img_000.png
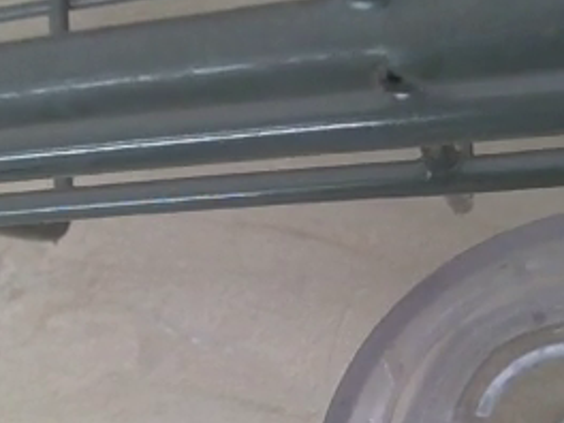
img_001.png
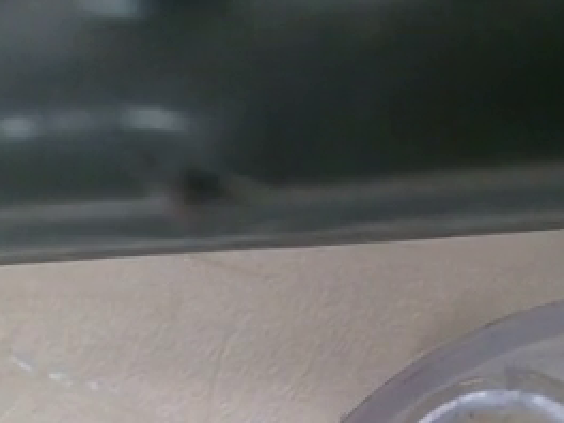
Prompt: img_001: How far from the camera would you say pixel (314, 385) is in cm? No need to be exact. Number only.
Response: 17

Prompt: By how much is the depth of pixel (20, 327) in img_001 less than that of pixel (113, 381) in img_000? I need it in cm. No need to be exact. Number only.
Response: 4

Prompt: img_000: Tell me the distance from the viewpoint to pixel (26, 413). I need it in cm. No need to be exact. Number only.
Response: 22

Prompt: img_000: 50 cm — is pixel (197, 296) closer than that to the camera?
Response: yes

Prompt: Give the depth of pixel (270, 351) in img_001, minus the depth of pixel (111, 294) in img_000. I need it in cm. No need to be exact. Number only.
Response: -5

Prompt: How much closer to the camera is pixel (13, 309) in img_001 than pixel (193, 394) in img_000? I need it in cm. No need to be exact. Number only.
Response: 3

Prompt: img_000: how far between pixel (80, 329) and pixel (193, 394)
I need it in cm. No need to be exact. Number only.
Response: 4

